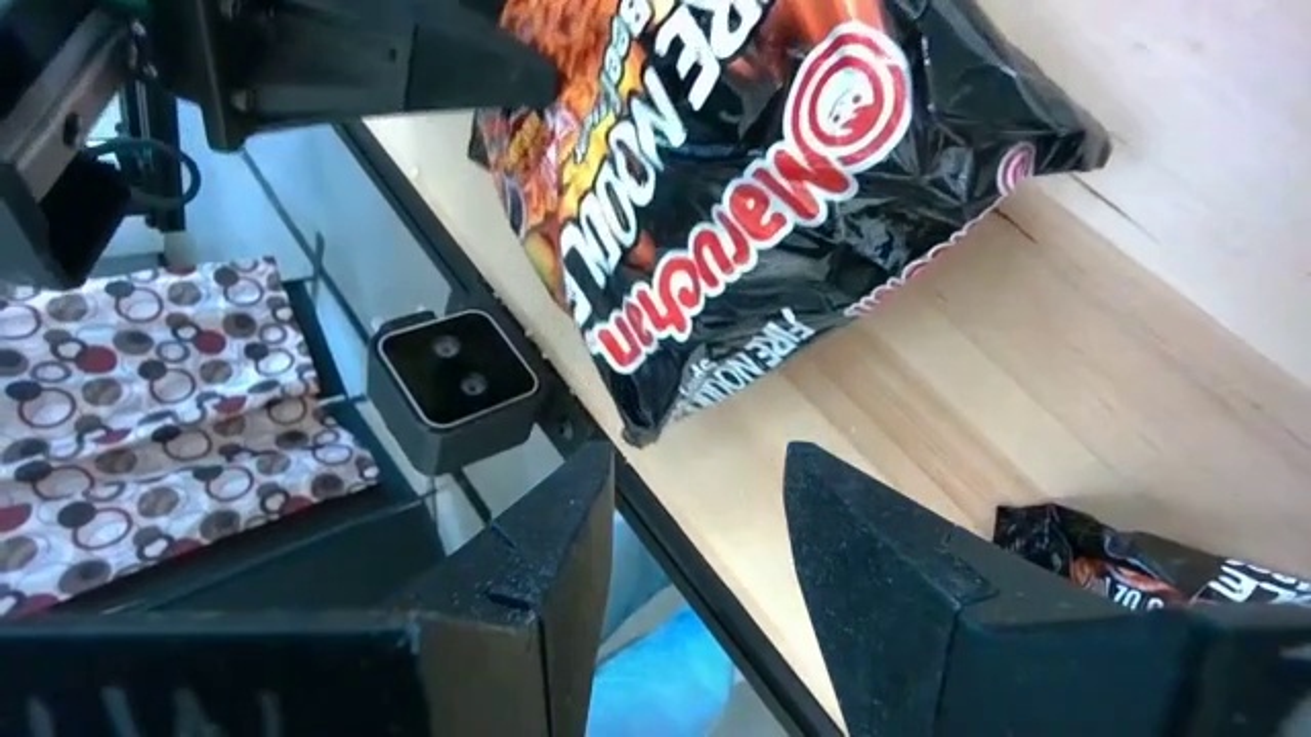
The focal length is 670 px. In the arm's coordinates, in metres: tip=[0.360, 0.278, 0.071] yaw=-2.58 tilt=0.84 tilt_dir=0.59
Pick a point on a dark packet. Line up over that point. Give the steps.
Dark packet: at (1135, 566)
Going straight down, the gripper lands at: (908, 375)
Offset right in the image ~ 0.051 m
Offset up in the image ~ -0.016 m
Image right, in the arm's axes = (cos(yaw), sin(yaw)) = (cos(-2.58), sin(-2.58)) = (-0.846, -0.533)
Image up, in the arm's axes = (-sin(yaw), cos(yaw)) = (0.533, -0.846)
Move = offset right * image right + offset up * image up = 0.051 * (-0.846, -0.533) + (-0.016) * (0.533, -0.846) = (-0.052, -0.014) m
Goal = tip + move = (0.360, 0.278) + (-0.052, -0.014) = (0.308, 0.264) m
Distance to move = sqrt((-0.052)**2 + (-0.014)**2) = 0.054 m
Lined up before moving (within 0.02 m)? 0.054 >= 0.02, so no
